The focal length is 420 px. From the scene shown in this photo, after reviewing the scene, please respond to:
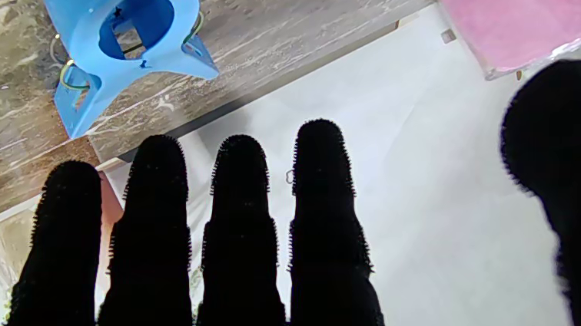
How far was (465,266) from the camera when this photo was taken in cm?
68.5

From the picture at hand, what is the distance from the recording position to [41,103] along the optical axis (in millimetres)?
235

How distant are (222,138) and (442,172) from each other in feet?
1.153

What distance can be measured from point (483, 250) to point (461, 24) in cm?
56.9

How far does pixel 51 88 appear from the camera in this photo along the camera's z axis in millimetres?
222

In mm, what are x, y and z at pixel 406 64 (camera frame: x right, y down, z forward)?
(188, -164, 709)

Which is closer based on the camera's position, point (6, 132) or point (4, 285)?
point (6, 132)

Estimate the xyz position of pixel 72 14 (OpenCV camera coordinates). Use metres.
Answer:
(-0.067, -0.046, 0.120)

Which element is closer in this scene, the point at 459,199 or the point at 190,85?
the point at 190,85

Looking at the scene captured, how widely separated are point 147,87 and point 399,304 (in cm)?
51.9

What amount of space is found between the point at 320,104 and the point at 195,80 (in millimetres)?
335

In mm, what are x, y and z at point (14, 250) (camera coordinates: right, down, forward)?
(-378, 121, 540)

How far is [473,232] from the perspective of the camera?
0.694 meters

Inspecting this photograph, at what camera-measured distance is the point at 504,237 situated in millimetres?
702

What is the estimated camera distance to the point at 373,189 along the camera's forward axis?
2.207ft

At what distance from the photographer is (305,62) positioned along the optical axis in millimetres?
550

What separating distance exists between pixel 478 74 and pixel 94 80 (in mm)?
691

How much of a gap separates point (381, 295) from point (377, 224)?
105 millimetres

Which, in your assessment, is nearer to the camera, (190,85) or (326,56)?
(190,85)

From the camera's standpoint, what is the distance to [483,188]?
70.7 cm

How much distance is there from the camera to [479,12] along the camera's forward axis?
7.67 inches

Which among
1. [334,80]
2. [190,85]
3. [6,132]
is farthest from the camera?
[334,80]

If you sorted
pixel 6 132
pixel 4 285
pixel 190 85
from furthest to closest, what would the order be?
1. pixel 4 285
2. pixel 190 85
3. pixel 6 132
